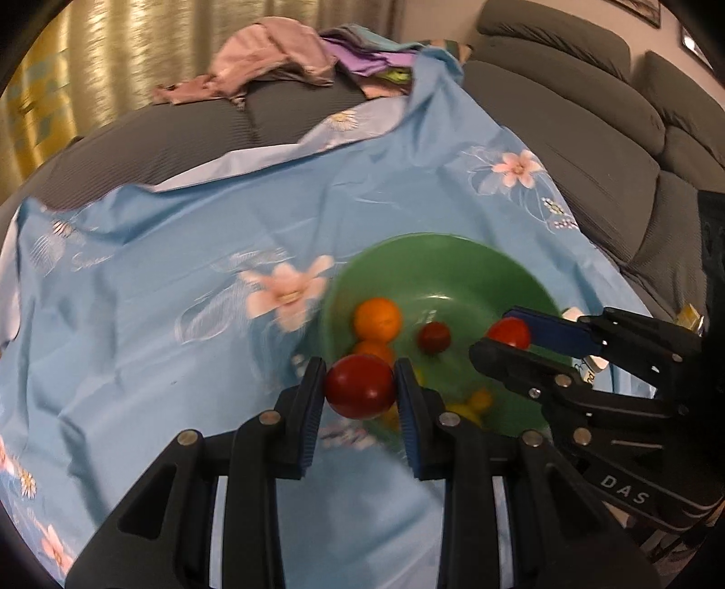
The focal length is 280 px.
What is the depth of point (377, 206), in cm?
42.3
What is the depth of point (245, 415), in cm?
21.1
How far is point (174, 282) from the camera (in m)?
0.288
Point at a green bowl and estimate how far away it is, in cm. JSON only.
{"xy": [454, 281], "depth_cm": 28.5}
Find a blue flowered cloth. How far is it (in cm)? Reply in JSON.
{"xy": [164, 309], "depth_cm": 25.4}
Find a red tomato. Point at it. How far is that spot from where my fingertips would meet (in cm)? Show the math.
Where the fingertips would meet: at (363, 368), depth ≈ 13.1 cm
Red tomato: at (358, 383), depth ≈ 10.2 cm
Ahead = object depth - fingertip depth = 10.2 - 13.1 = -2.9 cm
Right of the fingertips ≈ -0.2 cm
Down from the fingertips ≈ -0.2 cm
Distance = √(ahead² + right² + down²) = √((-2.9)² + (-0.2)² + (-0.2)²) = 2.9 cm
